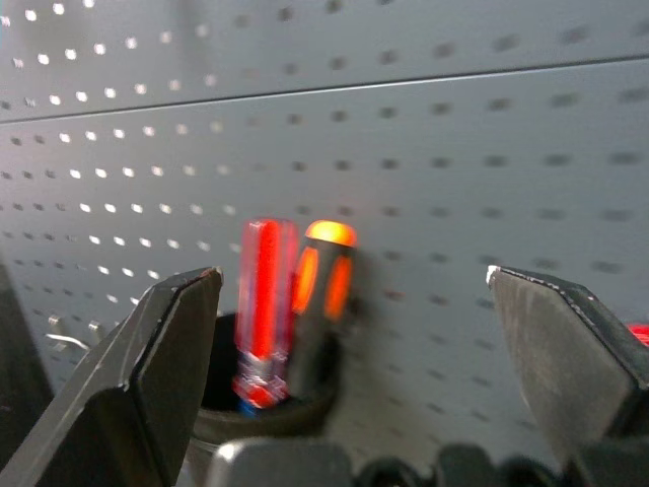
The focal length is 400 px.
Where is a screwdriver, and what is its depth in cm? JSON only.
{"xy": [322, 276], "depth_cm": 19.0}
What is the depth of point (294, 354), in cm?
19.5
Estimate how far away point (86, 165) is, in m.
0.281
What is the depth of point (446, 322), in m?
0.214
